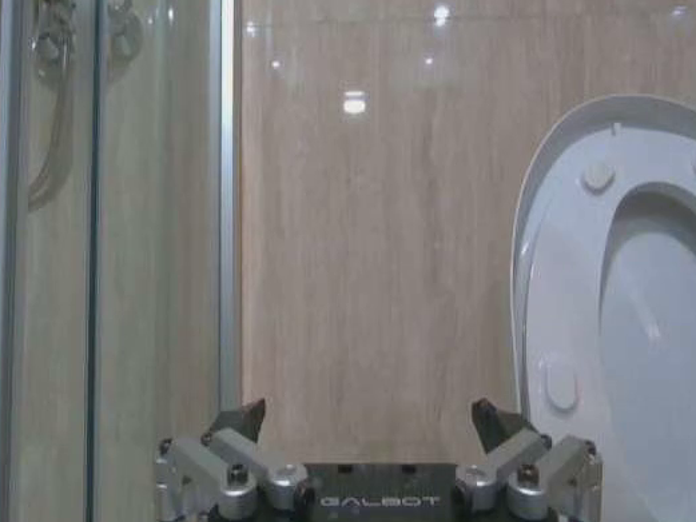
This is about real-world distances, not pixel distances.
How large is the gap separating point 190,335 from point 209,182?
0.21 meters

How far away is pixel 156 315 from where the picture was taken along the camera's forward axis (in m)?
0.56

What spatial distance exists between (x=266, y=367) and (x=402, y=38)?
0.54m

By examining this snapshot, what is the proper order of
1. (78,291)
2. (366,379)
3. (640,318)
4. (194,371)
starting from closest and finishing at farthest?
(78,291) < (640,318) < (194,371) < (366,379)

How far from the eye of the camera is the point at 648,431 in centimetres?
47.7

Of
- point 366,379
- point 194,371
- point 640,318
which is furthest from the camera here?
point 366,379

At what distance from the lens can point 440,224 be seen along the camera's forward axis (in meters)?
0.81

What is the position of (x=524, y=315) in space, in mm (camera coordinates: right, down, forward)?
(195, 45, 480)

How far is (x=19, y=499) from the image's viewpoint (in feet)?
1.08

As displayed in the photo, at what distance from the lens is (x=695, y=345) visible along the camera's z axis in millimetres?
495

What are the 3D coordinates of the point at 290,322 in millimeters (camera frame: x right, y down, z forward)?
(-108, 84, 796)

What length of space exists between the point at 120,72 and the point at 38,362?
0.840 feet

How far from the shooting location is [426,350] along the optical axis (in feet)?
2.56

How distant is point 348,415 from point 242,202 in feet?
1.17

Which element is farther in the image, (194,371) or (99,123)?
(194,371)

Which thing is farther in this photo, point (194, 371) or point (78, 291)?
point (194, 371)

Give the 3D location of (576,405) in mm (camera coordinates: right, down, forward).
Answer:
(231, 110, 436)

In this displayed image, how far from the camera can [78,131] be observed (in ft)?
1.38

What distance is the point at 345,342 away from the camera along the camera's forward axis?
0.79 m

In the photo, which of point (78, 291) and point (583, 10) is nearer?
point (78, 291)

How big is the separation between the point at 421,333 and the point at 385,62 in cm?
39.4

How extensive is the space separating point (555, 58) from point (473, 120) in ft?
0.59

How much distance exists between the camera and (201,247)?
712 mm
